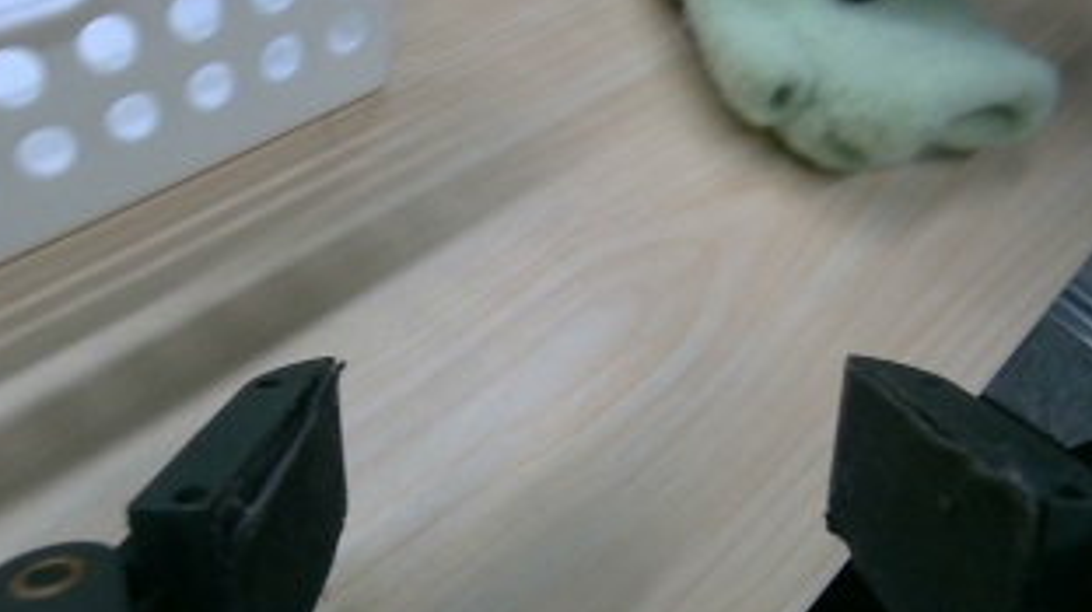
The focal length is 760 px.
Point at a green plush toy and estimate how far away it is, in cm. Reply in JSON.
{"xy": [883, 78], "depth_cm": 17.5}
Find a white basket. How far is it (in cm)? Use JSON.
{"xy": [82, 96], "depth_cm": 12.1}
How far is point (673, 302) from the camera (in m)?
0.16
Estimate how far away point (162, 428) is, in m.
0.13
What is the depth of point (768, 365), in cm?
15.6
